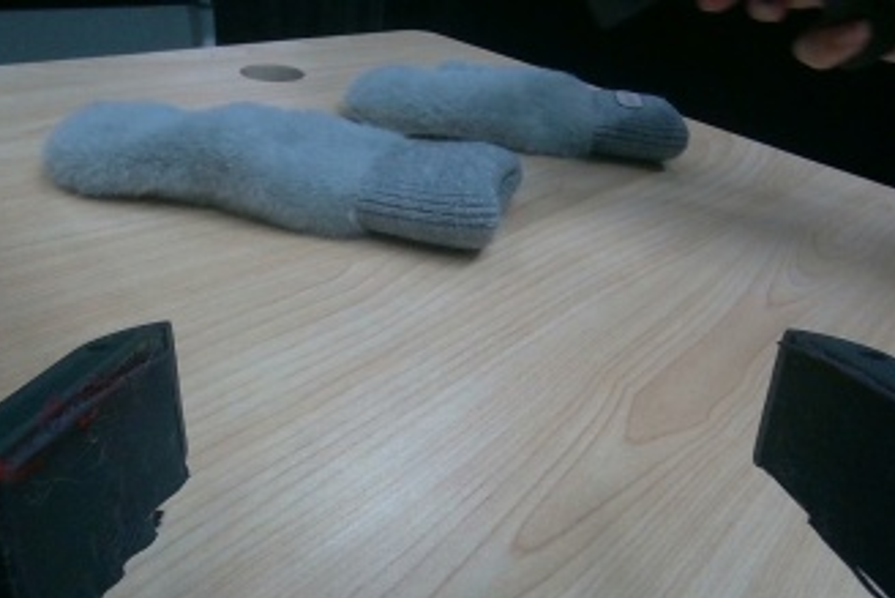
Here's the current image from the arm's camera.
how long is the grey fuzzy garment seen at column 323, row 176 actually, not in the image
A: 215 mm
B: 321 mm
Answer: A: 215 mm
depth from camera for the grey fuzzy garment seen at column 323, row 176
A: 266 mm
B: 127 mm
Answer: A: 266 mm
